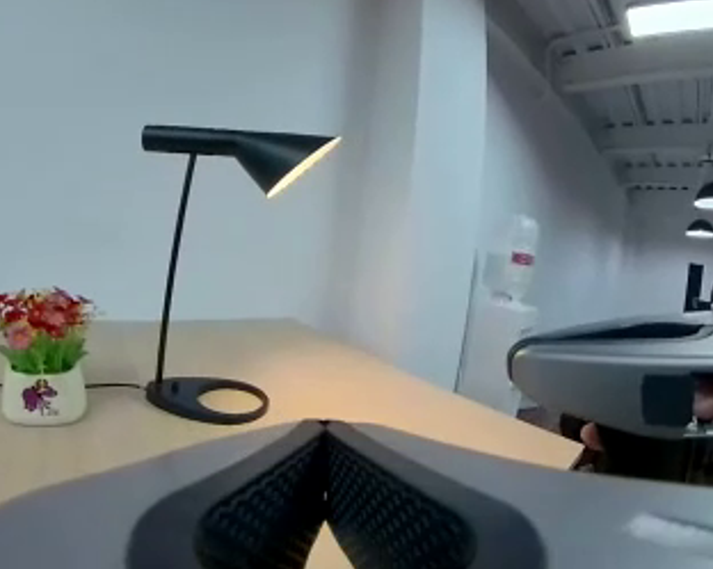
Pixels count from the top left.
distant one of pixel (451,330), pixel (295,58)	Pixel (451,330).
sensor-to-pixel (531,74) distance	2.38 meters.
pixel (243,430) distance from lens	0.49 meters.
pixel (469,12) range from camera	1.41 meters.
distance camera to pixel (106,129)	0.74 meters.
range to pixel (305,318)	1.28 meters.
